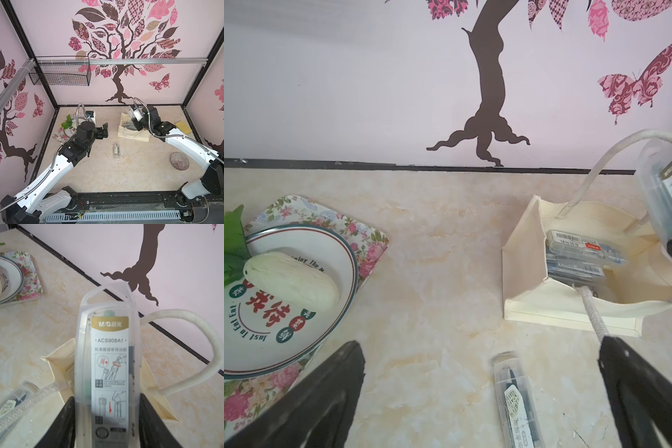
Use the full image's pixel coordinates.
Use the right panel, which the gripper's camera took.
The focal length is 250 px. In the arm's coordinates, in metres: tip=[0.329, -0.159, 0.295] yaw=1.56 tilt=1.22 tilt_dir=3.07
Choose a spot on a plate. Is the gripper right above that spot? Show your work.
Plate: pixel (234, 340)
Spot straight below the gripper: (437, 428)
Offset right in the image ≈ -0.256 m
Offset up in the image ≈ 0.074 m
Image right, in the arm's axes = (cos(yaw), sin(yaw)) = (cos(1.56), sin(1.56)) = (0.011, 1.000)
Image up, in the arm's axes = (-sin(yaw), cos(yaw)) = (-1.000, 0.011)
Move = offset right * image right + offset up * image up = -0.256 * (0.011, 1.000) + 0.074 * (-1.000, 0.011) = (-0.077, -0.255) m
New position = tip + move = (0.329, -0.159) + (-0.077, -0.255) = (0.252, -0.414) m
Length of the move = sqrt((-0.077)^2 + (-0.255)^2) = 0.266 m
Lined up (within 0.02 m)? 0.266 >= 0.02, so no
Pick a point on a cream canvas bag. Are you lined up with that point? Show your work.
Cream canvas bag: pixel (563, 310)
Spot straight below the gripper: (437, 428)
Offset right in the image ≈ 0.171 m
Offset up in the image ≈ 0.128 m
Image right, in the arm's axes = (cos(yaw), sin(yaw)) = (cos(1.56), sin(1.56)) = (0.011, 1.000)
Image up, in the arm's axes = (-sin(yaw), cos(yaw)) = (-1.000, 0.011)
Move = offset right * image right + offset up * image up = 0.171 * (0.011, 1.000) + 0.128 * (-1.000, 0.011) = (-0.126, 0.172) m
New position = tip + move = (0.329, -0.159) + (-0.126, 0.172) = (0.203, 0.013) m
Length of the move = sqrt((-0.126)^2 + 0.172^2) = 0.213 m
Lined up (within 0.02 m)? 0.213 >= 0.02, so no
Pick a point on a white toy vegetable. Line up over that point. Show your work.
White toy vegetable: pixel (292, 279)
Spot straight below the gripper: (437, 428)
Offset right in the image ≈ -0.200 m
Offset up in the image ≈ 0.132 m
Image right, in the arm's axes = (cos(yaw), sin(yaw)) = (cos(1.56), sin(1.56)) = (0.011, 1.000)
Image up, in the arm's axes = (-sin(yaw), cos(yaw)) = (-1.000, 0.011)
Move = offset right * image right + offset up * image up = -0.200 * (0.011, 1.000) + 0.132 * (-1.000, 0.011) = (-0.134, -0.199) m
New position = tip + move = (0.329, -0.159) + (-0.134, -0.199) = (0.195, -0.358) m
Length of the move = sqrt((-0.134)^2 + (-0.199)^2) = 0.240 m
Lined up already (within 0.02 m)? 0.240 >= 0.02, so no
